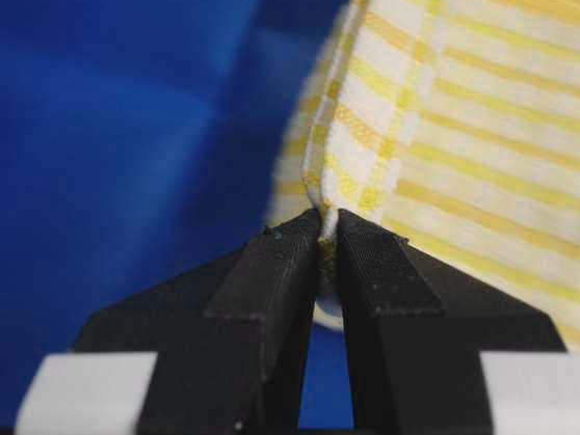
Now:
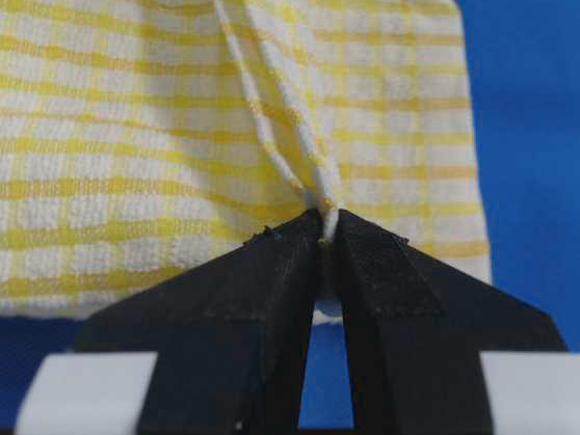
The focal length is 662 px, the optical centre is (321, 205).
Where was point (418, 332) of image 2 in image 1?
on the gripper
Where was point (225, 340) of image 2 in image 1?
on the gripper
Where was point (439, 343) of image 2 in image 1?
on the gripper
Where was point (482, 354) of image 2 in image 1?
on the gripper
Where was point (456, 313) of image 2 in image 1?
on the gripper
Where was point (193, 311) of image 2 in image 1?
on the gripper
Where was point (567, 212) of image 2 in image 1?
out of view
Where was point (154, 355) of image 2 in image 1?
on the gripper
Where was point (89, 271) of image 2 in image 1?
out of view
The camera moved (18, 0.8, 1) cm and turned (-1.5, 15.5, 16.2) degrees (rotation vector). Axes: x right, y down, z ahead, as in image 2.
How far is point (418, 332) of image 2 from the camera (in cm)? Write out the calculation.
In image 1: it moves with the camera, so can't triangulate
Estimated depth ≈ 8.9 cm
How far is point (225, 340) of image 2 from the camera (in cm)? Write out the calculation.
In image 1: it moves with the camera, so can't triangulate
Estimated depth ≈ 8.6 cm
